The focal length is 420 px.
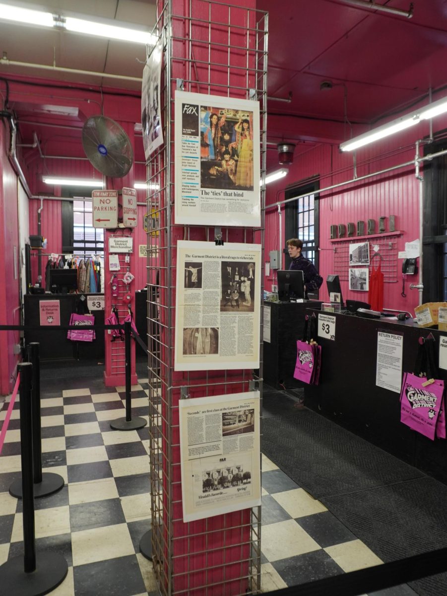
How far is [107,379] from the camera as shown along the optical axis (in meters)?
5.35

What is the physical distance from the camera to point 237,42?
165 centimetres

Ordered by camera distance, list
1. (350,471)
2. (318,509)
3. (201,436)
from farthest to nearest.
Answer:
(350,471) > (318,509) > (201,436)

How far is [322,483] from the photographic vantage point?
2.82 meters

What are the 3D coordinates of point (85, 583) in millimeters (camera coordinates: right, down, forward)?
(-621, 1285, 1911)

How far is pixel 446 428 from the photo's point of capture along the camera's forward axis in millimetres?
2668

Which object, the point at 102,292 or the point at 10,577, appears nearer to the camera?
the point at 10,577

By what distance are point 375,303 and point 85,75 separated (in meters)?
5.10

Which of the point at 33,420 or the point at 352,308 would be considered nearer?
the point at 33,420

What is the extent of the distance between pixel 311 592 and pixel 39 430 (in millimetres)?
2306

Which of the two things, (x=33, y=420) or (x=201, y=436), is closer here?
(x=201, y=436)

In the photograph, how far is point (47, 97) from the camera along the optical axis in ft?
17.5

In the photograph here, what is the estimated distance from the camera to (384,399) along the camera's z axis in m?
3.22

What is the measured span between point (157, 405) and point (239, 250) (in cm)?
76

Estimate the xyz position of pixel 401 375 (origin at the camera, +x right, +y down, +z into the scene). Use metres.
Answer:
(1.27, 0.55, 3.04)

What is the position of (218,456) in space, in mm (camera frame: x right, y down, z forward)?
(-21, 605, 1619)

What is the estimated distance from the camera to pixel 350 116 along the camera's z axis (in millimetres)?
6949

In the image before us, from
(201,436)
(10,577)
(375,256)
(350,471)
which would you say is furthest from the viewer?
(375,256)

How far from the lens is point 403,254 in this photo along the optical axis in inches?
243

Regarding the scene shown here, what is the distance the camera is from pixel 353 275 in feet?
23.6

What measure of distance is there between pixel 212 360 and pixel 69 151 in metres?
9.39

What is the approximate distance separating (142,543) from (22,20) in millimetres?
3860

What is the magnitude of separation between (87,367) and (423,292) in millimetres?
4957
